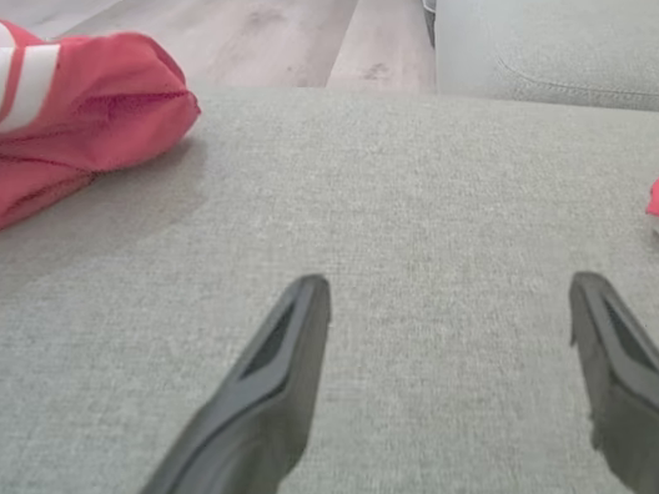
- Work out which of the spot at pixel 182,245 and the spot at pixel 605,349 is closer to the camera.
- The spot at pixel 605,349 is closest.
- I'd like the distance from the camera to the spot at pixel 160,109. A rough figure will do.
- Approximately 28 centimetres.
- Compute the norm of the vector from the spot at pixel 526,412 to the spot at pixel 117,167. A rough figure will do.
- Estimated: 21 centimetres.
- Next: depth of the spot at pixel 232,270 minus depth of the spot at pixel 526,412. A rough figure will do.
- The spot at pixel 232,270 is 6 centimetres farther back.
